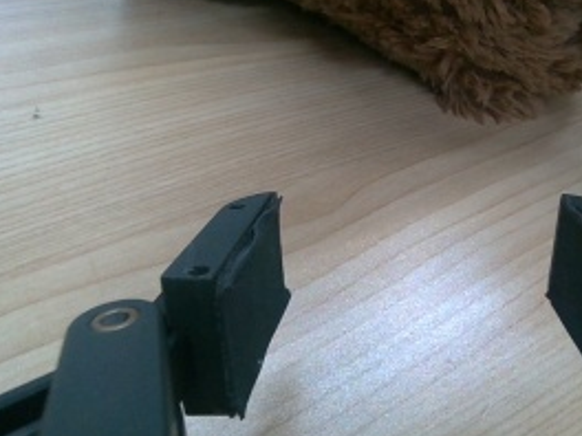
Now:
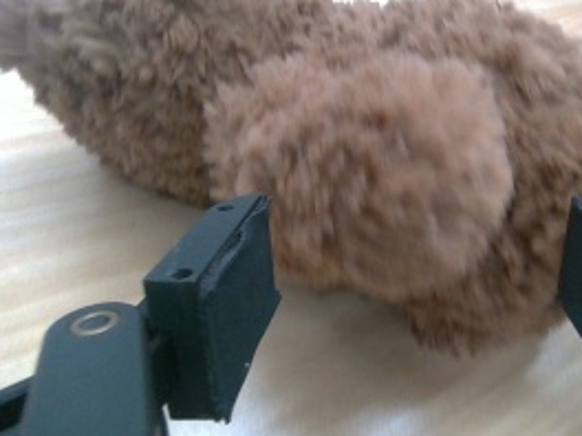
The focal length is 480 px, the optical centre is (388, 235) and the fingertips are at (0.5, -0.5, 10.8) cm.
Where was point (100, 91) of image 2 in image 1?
out of view
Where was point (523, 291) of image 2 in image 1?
[549, 11]
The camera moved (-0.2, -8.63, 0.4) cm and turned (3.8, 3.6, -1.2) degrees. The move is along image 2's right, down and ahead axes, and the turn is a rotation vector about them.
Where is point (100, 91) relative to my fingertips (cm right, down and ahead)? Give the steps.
Match in image 1: out of view, so can't triangulate
Depth by eye ≈ 18.8 cm
Right of the camera = (x - centre x) · depth / focal length = (100 - 388) · 18.8 / 480 = -11.3 cm
Down from the camera = (y - centre y) · depth / focal length = (91 - 235) · 18.8 / 480 = -5.6 cm
Offset = (right, down, depth) - fingertips = (-11.3, -5.6, 18.8) - (0.5, -0.5, 10.8) = (-11.8, -5.1, 8.0) cm
Between the fingers? no
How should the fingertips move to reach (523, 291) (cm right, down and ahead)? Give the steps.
Match in image 1: (549, 11)
Lens distortion: small
Corrected for the turn = (549, 11) rotated by (-3.8, -3.6, 1.2) degrees = (516, 55)
Disparity in y = 55 - 291 = -236 px
Pixels from centre = 55 - 235 = -180 px
Depth = (focal length · move down - pixels from centre · move ahead) / disparity = (480 · (-8.63) - (-180) · 0.4) / (-236) = (-4142.4 - (-72)) / (-236) = -4070.4 / (-236) = 17.2 cm
Right of the camera = (x - centre x) · depth / focal length = (523 - 388) · 17.2 / 480 = 4.8 cm
Down from the camera = (y - centre y) · depth / focal length = (291 - 235) · 17.2 / 480 = 2.0 cm
Offset = (right, down, depth) - fingertips = (4.8, 2.0, 17.2) - (0.5, -0.5, 10.8) = (4.3, 2.5, 6.4) cm
Between the fingers? no
